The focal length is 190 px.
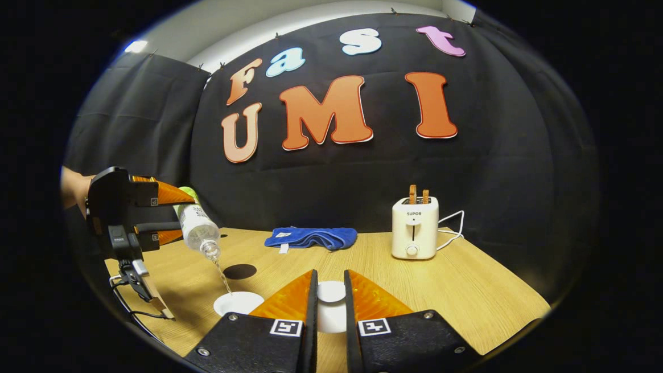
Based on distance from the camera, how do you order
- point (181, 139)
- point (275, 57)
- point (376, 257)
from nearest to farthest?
point (376, 257)
point (275, 57)
point (181, 139)

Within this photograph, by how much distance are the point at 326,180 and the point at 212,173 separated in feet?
2.222

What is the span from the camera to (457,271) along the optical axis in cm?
27.1

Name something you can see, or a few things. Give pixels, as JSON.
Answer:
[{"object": "white cord", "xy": [460, 232]}, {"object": "white lid", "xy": [331, 292]}]

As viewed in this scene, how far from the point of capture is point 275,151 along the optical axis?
706 millimetres

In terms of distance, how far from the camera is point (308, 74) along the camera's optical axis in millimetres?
616

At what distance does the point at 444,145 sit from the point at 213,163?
1073 mm

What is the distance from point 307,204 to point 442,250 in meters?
0.511

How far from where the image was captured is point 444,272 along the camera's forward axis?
286 mm

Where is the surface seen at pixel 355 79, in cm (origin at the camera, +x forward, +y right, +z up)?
(54.4, 9.0, 43.9)

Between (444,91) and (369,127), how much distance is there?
0.309 metres

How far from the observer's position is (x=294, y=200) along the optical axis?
0.712m

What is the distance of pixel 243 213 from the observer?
80.3 cm

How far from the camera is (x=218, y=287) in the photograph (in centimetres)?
28.9

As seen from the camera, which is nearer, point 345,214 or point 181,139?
point 345,214

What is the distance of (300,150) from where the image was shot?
670mm

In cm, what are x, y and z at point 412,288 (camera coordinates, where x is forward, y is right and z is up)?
(26.2, 15.3, -21.3)

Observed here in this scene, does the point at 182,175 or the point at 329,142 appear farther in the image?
the point at 182,175
